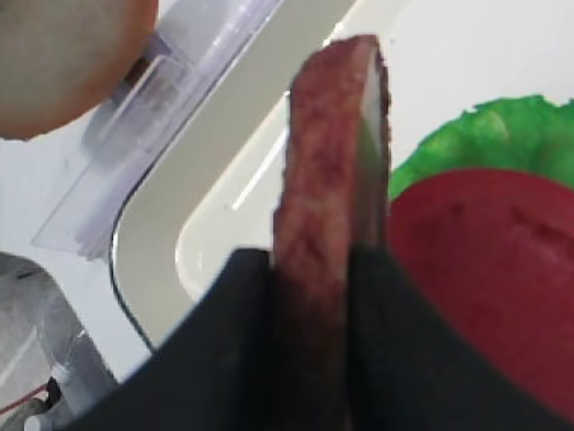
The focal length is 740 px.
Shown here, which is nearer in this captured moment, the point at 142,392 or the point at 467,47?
the point at 142,392

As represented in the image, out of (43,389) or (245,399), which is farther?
(43,389)

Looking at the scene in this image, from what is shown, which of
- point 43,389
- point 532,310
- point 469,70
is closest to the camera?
point 532,310

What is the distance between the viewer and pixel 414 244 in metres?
0.197

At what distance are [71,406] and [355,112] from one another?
3.343 ft

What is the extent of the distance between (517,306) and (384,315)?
0.097 meters

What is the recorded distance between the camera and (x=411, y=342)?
0.291 feet

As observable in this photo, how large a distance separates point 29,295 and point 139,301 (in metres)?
1.405

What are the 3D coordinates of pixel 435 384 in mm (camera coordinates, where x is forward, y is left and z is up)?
(80, -16, -18)

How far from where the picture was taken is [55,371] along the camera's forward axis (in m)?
1.062

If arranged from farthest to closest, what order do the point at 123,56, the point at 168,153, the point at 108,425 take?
the point at 123,56, the point at 168,153, the point at 108,425

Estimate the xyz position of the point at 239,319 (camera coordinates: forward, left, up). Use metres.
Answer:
(0.095, 0.006, -0.013)

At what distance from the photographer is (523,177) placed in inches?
7.27

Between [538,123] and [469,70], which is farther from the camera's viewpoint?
[469,70]

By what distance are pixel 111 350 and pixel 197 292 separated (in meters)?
0.045

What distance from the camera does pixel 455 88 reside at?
234mm

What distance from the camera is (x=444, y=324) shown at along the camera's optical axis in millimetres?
94

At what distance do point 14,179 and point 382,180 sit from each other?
0.804 ft

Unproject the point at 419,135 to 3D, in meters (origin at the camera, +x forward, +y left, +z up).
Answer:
(0.238, -0.043, 0.026)

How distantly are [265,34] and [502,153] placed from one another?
0.312 ft

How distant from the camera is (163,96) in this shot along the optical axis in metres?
0.279

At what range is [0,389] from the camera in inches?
62.41

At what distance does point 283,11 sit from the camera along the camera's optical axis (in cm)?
24.7
